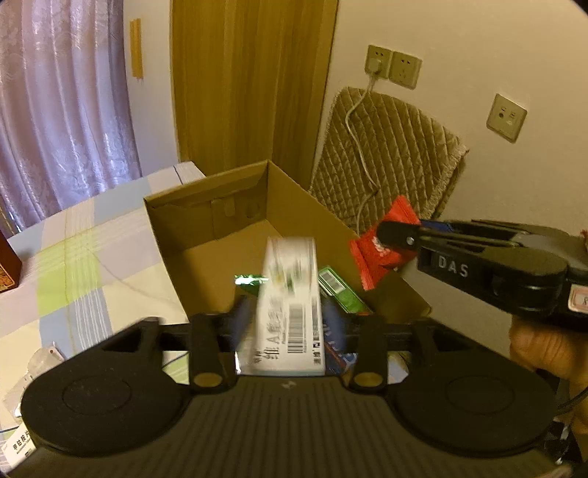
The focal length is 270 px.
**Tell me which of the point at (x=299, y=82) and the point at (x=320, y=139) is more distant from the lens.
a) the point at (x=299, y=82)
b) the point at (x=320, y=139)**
b) the point at (x=320, y=139)

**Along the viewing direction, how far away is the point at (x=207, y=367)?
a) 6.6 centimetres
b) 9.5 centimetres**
a) 6.6 centimetres

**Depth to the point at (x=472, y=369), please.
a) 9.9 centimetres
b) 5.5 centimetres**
b) 5.5 centimetres

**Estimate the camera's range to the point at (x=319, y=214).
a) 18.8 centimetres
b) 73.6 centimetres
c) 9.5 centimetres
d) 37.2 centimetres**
d) 37.2 centimetres

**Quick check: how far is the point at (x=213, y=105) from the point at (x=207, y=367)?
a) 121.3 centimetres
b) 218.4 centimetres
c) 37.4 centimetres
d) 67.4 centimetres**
d) 67.4 centimetres

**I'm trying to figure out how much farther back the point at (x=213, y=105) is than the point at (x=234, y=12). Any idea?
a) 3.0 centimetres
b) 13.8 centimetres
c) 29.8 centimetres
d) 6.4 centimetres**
b) 13.8 centimetres

